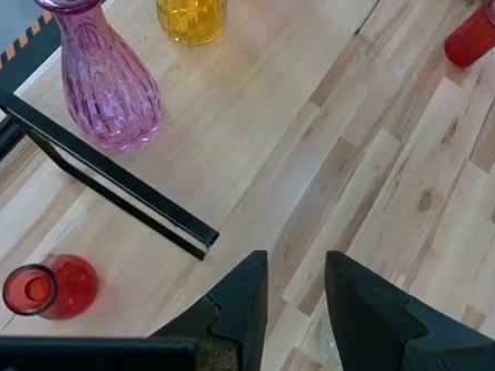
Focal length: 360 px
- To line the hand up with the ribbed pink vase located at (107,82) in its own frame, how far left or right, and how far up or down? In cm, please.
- 11.5 cm left; 5.0 cm up
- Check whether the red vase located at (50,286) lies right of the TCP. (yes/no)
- no
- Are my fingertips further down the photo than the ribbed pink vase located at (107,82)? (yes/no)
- yes
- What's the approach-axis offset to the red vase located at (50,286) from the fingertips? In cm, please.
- 17.2 cm
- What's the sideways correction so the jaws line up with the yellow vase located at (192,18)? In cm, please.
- 7.4 cm left
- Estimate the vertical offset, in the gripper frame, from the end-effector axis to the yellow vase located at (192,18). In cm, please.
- 9.9 cm up
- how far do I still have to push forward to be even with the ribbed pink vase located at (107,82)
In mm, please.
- 151 mm
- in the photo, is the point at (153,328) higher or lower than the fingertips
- lower
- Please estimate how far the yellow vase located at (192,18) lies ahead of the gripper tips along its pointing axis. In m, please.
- 0.241 m
